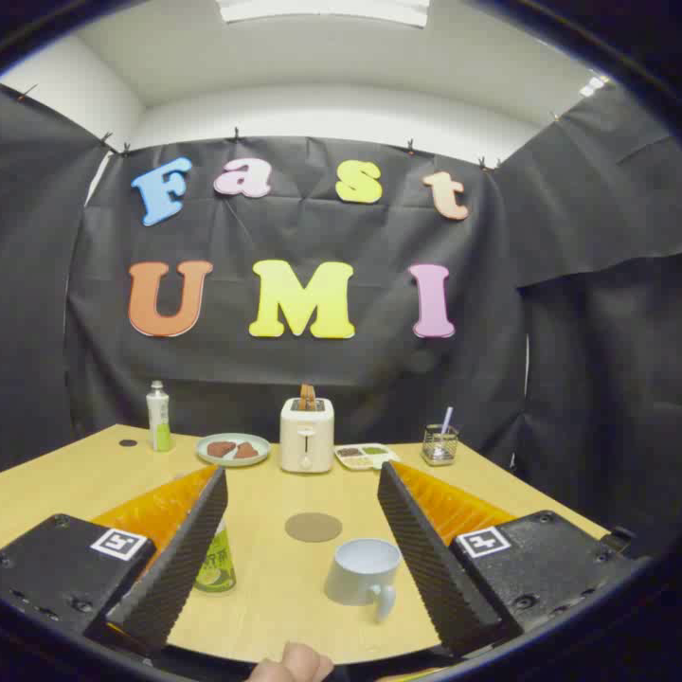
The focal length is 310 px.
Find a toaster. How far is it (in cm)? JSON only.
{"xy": [307, 434], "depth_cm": 64.1}
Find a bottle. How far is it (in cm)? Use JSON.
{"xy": [215, 564], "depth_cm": 21.2}
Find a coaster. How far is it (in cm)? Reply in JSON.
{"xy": [313, 527], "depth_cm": 41.9}
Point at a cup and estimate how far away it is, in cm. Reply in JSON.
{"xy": [364, 571], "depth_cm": 21.9}
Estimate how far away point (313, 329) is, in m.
0.997
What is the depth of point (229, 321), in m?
0.976
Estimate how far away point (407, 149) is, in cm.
106.8
